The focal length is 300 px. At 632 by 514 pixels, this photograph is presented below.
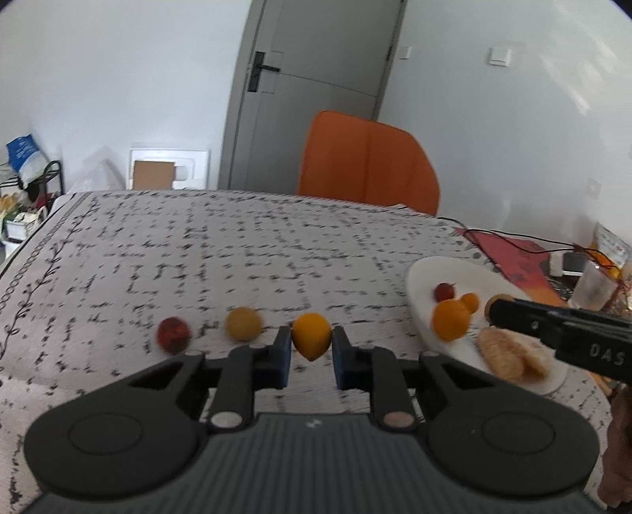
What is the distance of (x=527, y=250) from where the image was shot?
2.047 feet

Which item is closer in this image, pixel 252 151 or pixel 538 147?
pixel 538 147

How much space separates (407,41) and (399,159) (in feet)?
3.690

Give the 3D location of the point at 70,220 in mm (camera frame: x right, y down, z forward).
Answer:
(-316, -56, 281)

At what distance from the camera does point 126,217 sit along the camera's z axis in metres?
0.322

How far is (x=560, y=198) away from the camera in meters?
0.658

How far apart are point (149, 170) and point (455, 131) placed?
1539mm

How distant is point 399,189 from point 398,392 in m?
0.845

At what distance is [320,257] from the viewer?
33.5 centimetres

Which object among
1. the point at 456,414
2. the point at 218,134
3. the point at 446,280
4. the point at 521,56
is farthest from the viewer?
the point at 218,134

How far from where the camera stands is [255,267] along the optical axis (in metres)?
0.287

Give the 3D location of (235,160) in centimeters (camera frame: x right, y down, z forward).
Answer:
(-44.2, -58.2, 154.8)

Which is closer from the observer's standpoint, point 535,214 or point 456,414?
point 456,414

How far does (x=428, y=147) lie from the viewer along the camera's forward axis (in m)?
1.248

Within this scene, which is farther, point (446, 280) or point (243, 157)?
point (243, 157)

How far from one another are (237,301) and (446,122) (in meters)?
1.294

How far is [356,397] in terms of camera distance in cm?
18.9

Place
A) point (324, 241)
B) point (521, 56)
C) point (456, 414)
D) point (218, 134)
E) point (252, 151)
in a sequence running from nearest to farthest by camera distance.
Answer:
1. point (456, 414)
2. point (324, 241)
3. point (521, 56)
4. point (218, 134)
5. point (252, 151)

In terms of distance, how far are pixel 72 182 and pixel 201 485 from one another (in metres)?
1.931

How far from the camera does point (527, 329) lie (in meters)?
0.140

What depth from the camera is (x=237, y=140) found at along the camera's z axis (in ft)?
4.887

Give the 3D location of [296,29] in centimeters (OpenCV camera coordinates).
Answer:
(-9.0, -126.7, 121.3)

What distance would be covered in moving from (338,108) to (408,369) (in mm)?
1746
